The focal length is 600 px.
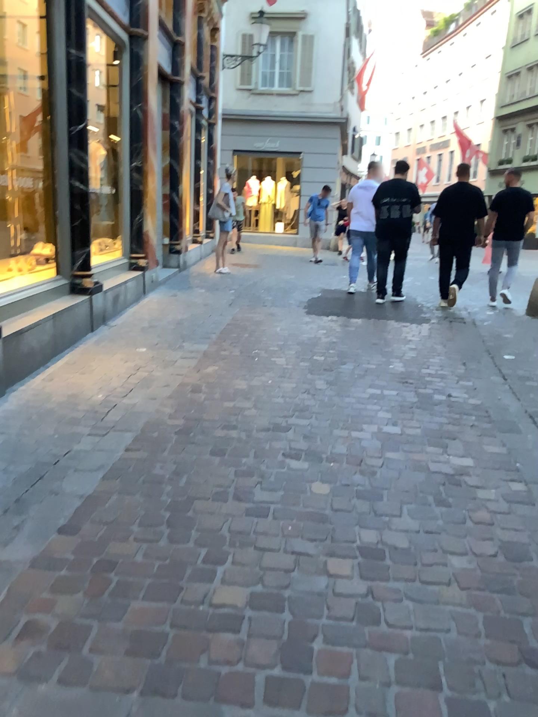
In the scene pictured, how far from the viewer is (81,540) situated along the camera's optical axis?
2199 mm

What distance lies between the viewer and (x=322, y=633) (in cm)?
175

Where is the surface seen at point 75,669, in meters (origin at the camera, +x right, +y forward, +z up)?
(-0.51, 1.60, -0.85)

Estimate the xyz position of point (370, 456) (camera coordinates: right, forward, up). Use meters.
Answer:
(0.51, 3.00, -0.53)

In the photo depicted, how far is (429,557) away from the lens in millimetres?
2150

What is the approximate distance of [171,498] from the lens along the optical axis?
2.52 m

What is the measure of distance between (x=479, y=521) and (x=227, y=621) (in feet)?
3.90

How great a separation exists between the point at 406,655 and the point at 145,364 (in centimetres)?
325

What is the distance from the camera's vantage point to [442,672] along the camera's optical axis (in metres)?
1.62

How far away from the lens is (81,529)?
2277 millimetres

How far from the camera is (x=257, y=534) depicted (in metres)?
2.25

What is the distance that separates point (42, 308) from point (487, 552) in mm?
3749

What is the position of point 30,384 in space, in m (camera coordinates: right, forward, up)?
(-1.57, 3.94, -0.22)

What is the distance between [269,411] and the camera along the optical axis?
3.59 m

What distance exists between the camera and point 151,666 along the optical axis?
5.26 feet

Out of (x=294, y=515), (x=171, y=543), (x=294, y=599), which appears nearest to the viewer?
(x=294, y=599)

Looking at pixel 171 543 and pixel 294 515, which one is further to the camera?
pixel 294 515

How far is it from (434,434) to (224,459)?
1.22 m

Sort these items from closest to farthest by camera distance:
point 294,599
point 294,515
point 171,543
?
1. point 294,599
2. point 171,543
3. point 294,515

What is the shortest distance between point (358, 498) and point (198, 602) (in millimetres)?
941

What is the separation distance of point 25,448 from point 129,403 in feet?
2.60

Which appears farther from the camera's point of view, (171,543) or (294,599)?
(171,543)
